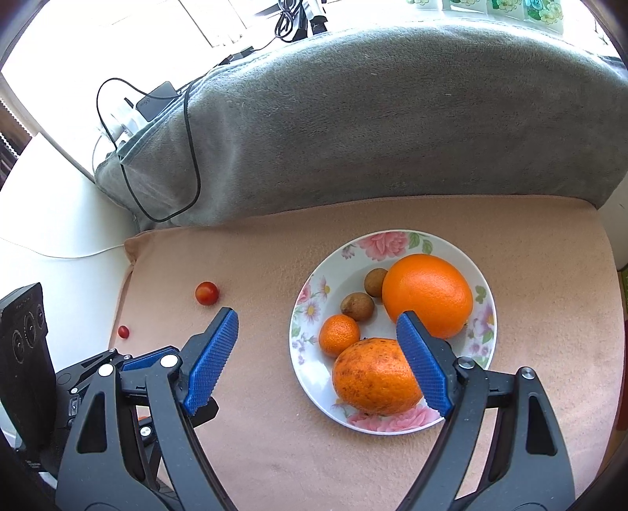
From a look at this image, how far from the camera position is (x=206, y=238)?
0.36m

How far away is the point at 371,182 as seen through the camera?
0.758ft

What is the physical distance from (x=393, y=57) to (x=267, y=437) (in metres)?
0.34

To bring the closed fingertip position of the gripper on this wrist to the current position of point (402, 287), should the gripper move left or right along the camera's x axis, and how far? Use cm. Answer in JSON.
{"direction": "right", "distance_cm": 6.0}

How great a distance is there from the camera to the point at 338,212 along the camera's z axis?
0.28m

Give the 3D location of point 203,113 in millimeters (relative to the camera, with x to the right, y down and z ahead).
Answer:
(-104, -127, 184)

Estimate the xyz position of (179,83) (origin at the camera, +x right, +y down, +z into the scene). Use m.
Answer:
(-0.218, -0.264, 0.277)

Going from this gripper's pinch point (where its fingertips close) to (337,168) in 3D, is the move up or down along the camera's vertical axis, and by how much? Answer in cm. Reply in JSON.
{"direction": "up", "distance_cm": 11.0}

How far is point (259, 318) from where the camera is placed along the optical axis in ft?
0.85

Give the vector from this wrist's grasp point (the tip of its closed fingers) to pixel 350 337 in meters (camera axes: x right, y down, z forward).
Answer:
(0.027, 0.034, 0.053)

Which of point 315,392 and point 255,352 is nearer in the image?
point 315,392

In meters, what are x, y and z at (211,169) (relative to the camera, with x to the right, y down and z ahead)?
(-0.121, -0.092, 0.254)

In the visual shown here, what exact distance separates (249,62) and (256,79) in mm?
29

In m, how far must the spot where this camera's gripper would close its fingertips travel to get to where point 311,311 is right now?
0.09

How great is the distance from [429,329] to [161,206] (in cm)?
44.4

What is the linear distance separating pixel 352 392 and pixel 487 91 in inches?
8.81

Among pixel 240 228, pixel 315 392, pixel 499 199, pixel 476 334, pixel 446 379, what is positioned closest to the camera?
pixel 446 379

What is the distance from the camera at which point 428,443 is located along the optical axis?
0.14 m

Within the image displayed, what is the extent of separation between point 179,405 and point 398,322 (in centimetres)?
10.1

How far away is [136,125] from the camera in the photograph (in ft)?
0.78

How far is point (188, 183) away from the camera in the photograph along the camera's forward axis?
27.7cm

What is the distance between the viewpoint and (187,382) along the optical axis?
61mm

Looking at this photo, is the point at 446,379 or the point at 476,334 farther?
the point at 476,334

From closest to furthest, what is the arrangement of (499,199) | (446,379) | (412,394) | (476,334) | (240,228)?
1. (446,379)
2. (412,394)
3. (476,334)
4. (499,199)
5. (240,228)

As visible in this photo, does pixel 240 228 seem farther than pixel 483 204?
Yes

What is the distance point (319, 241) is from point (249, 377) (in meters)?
0.17

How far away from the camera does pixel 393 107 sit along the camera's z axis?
149 mm
